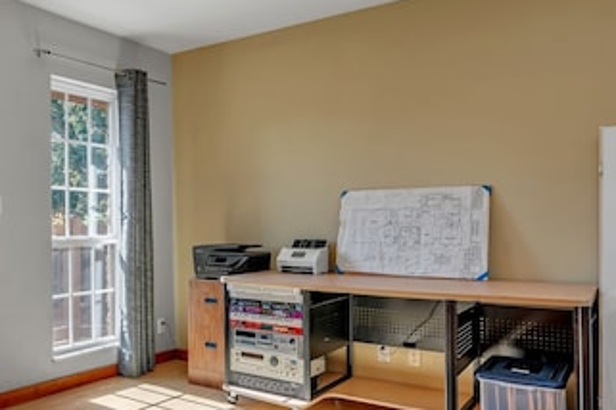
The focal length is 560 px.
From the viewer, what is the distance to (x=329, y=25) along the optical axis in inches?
161

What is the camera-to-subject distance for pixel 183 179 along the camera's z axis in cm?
469

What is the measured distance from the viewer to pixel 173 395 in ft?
12.0

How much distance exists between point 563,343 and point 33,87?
3.50 meters

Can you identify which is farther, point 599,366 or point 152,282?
point 152,282

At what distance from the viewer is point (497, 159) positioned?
141 inches

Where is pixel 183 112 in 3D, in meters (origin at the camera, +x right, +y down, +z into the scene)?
(-1.08, -0.79, 4.70)

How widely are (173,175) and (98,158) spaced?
0.77 m

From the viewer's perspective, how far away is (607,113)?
3.36 metres

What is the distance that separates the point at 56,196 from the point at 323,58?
212 centimetres

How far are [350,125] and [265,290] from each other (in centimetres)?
132

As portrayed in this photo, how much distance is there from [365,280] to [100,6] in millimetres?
2462

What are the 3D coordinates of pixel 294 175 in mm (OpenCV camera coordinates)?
(-127, -215, 4209)

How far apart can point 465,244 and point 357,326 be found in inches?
33.7

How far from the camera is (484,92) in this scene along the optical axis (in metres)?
3.63

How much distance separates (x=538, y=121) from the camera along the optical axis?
138 inches

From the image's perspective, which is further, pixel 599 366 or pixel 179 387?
pixel 179 387

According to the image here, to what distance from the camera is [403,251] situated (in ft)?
12.2

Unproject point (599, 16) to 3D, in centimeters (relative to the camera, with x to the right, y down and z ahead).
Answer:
(150, -100, 339)

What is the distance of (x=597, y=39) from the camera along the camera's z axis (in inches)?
134
